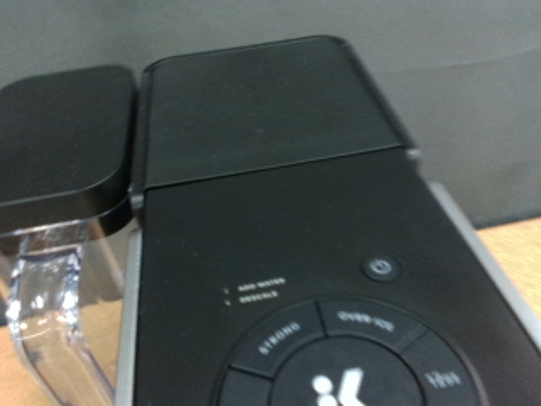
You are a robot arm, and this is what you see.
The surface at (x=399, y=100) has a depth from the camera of 52.0 centimeters.
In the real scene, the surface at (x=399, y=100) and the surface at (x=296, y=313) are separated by 40.6 centimeters, point to point.
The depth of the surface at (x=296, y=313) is 15.5 centimeters.
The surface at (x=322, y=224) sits 18.5 centimeters from the camera.
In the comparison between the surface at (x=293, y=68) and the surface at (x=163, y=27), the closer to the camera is the surface at (x=293, y=68).
